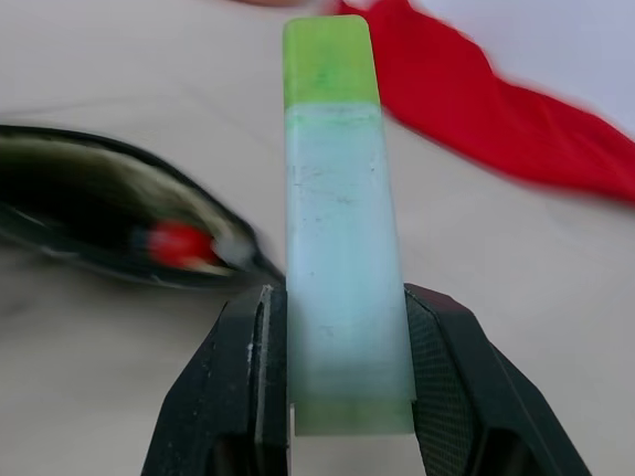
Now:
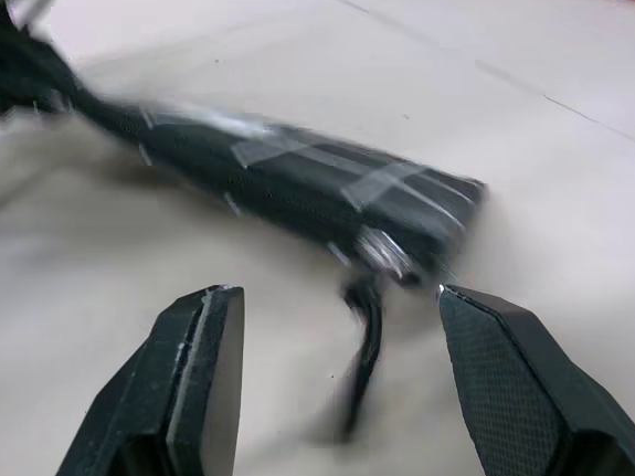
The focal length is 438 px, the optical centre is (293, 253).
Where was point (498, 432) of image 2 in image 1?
on the gripper
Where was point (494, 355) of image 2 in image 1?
on the gripper
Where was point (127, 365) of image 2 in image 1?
on the gripper
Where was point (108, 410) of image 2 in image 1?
on the gripper
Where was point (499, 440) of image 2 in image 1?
on the gripper
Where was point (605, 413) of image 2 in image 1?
on the gripper
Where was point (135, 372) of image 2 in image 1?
on the gripper
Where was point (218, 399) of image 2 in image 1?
on the gripper
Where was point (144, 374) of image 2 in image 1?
on the gripper
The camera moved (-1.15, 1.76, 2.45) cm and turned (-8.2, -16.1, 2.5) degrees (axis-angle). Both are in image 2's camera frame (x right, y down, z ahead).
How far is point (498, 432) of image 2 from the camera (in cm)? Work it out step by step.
Same point in image 1: it moves with the camera, so can't triangulate
Estimated depth: about 7.2 cm
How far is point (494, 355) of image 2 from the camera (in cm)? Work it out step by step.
Same point in image 1: it moves with the camera, so can't triangulate
Estimated depth: about 7.4 cm
